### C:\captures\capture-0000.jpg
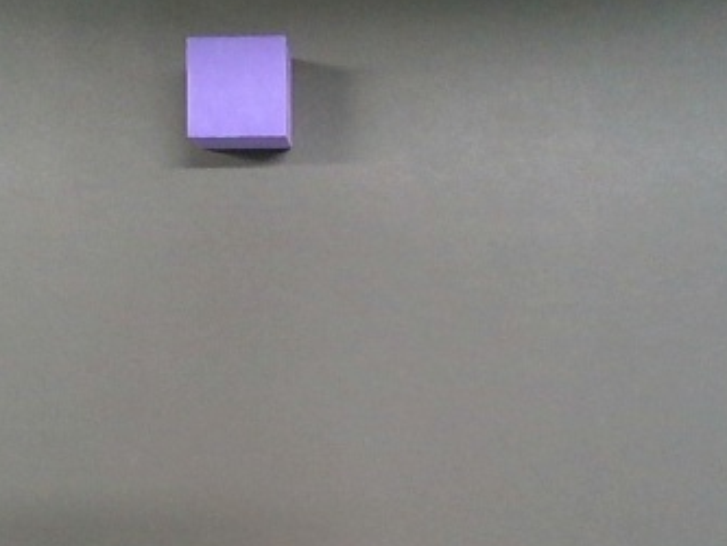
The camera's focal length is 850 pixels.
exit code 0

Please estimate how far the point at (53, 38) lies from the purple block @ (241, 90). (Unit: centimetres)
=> 15.7 centimetres
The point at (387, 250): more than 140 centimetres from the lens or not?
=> nope
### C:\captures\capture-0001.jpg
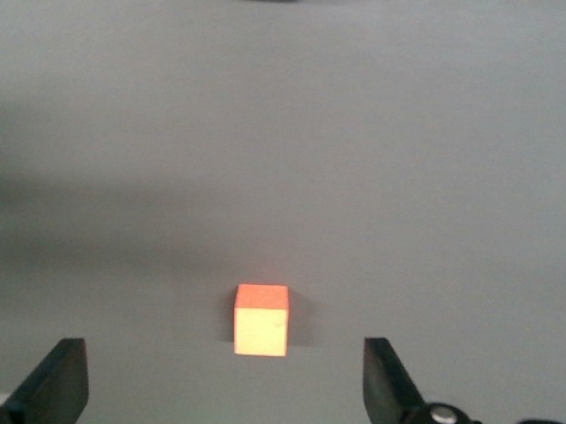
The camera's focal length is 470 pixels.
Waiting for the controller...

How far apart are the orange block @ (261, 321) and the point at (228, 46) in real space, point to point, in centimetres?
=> That's roughly 32.0 centimetres.
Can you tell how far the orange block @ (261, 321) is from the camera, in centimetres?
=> It's about 56.3 centimetres away.
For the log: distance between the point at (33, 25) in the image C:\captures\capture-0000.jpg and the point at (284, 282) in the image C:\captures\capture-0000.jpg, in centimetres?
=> Around 24.6 centimetres.
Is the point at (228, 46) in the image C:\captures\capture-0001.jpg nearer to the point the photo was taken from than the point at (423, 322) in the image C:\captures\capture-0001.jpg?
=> yep
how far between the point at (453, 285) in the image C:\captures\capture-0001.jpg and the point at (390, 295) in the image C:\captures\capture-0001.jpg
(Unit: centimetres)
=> 7.8 centimetres or so.
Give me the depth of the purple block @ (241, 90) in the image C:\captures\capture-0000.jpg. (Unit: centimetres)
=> That's 52.9 centimetres.
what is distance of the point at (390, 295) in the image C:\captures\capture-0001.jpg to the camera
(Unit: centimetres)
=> That's 61.9 centimetres.
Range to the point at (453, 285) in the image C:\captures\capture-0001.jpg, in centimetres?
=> Roughly 61.7 centimetres.
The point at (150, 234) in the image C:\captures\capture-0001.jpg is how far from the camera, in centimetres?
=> I'd estimate 59.0 centimetres.
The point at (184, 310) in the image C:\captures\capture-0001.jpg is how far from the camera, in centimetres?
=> Around 62.3 centimetres.
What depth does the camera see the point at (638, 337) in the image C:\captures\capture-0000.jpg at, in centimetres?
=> Looks like 59.7 centimetres.
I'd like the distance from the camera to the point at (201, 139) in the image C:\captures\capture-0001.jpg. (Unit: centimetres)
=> It's roughly 55.5 centimetres from the lens.
